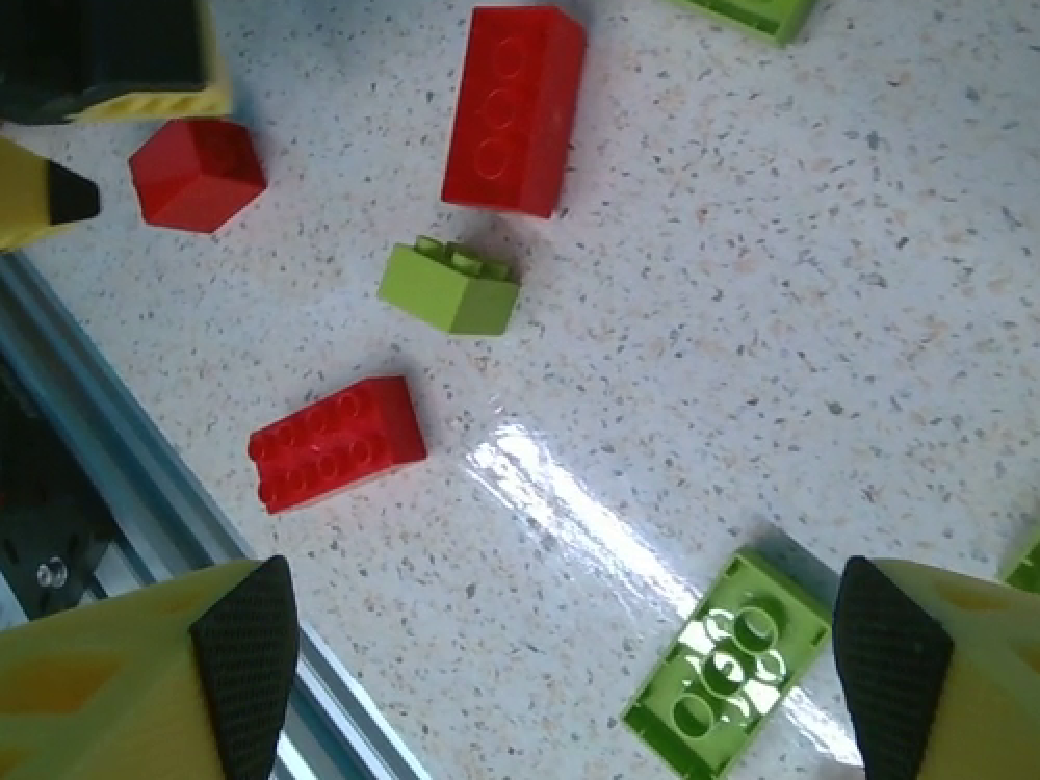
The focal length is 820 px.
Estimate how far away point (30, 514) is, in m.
0.39
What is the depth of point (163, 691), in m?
0.06
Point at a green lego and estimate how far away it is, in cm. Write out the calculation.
Location: (462, 294)
Edge pixels: (390, 263), (511, 313)
Span in the image = √((511 - 390)² + (313 - 263)²) = 131 px
Real span ≈ 4.3 cm
Distance = focal length · real span / span in the image = 820 · 4.3 / 131 = 26.9 cm
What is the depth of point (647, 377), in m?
0.25
